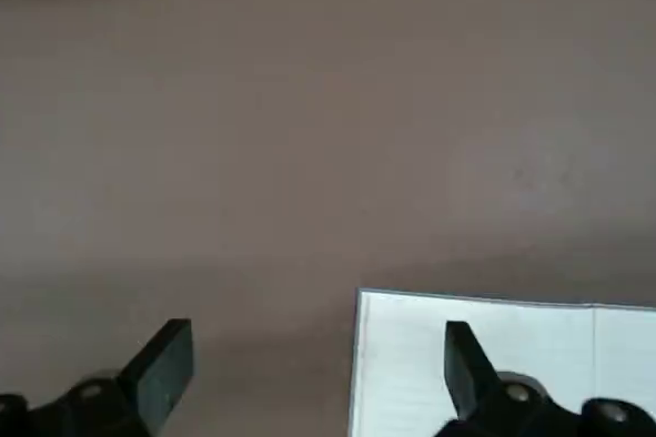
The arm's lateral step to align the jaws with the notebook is sixteen centimetres right.
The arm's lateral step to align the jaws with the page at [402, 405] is four centimetres right.
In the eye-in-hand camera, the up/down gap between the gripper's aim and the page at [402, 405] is nine centimetres down.
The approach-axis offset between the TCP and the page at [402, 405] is nine centimetres.
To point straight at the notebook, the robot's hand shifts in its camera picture down.
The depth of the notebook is twenty-six centimetres.
